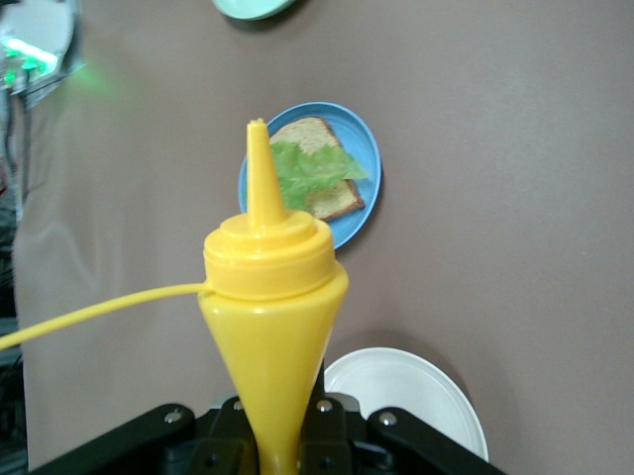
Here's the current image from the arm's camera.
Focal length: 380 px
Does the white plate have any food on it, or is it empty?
The visible part of the white plate is empty.
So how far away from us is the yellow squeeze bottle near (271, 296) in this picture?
10.0 centimeters
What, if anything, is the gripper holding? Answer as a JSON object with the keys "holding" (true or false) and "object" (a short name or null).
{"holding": true, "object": "yellow squeeze bottle"}
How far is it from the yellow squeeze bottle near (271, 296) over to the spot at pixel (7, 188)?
97.0 centimeters
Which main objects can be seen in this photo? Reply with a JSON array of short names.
["squeeze bottle", "bread slice", "lettuce", "blue plate", "white plate", "light green dish", "robot gripper"]
